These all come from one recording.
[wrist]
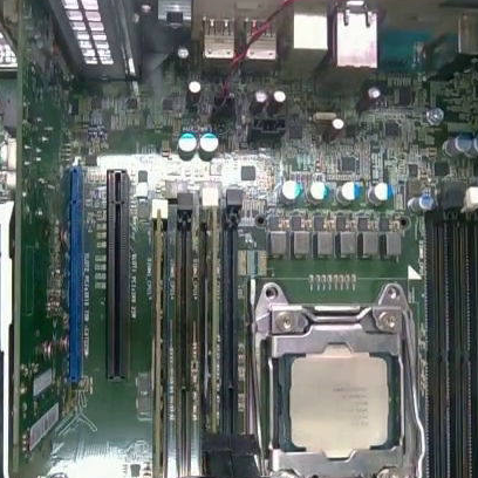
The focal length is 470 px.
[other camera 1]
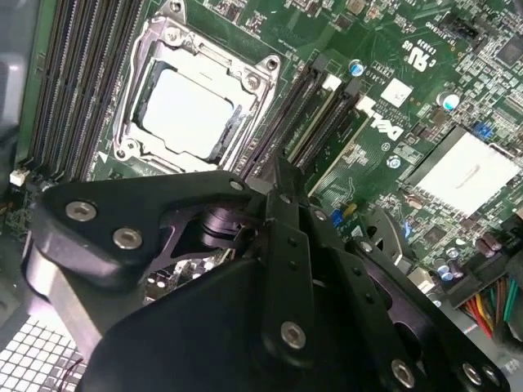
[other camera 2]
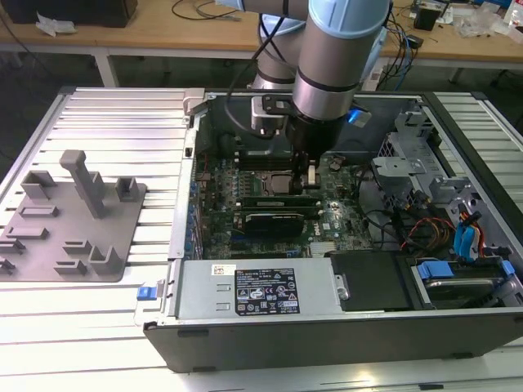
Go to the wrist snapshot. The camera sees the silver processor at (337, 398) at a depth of 20.1 cm.
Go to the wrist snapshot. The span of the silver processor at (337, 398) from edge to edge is 4.4 cm.
